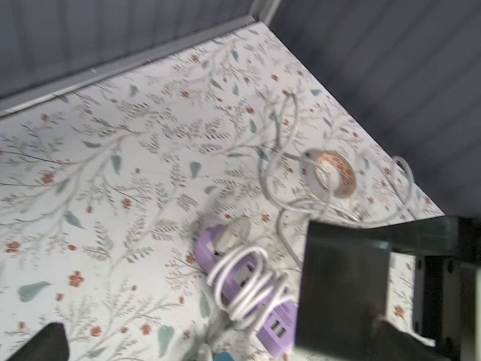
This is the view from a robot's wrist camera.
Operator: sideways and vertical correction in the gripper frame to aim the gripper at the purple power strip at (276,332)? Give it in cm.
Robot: Move the gripper 6.7 centimeters to the right and 22.5 centimeters down.
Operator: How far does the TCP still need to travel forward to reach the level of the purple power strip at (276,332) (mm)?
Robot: About 165 millimeters, forward only.
